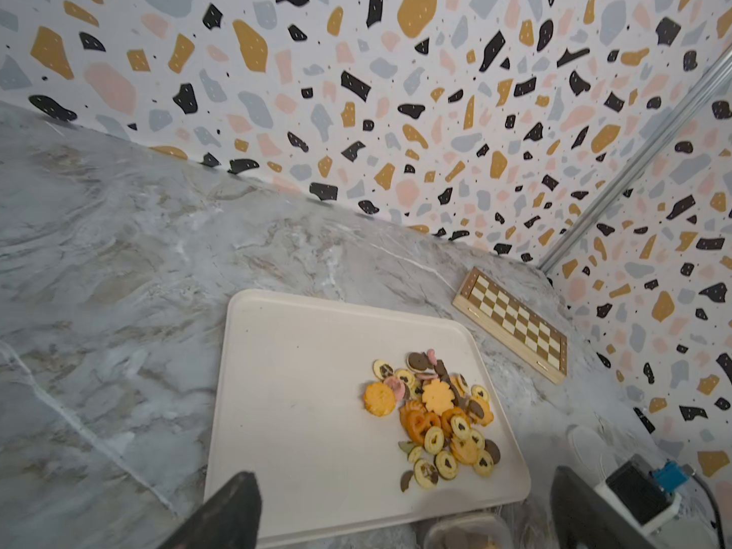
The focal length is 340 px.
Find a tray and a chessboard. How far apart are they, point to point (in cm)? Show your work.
Tray: pixel (293, 429), depth ≈ 35.0 cm
Chessboard: pixel (481, 299), depth ≈ 63.6 cm
Gap in the image plane ≈ 28.4 cm
Depth gap = 63.6 − 35.0 = 28.6 cm
Total distance = √(gap in the image plane² + depth gap²) = √(28.4² + 28.6²) = 40.3 cm
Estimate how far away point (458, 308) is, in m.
0.63
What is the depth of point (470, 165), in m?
0.73
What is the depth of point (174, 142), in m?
0.55
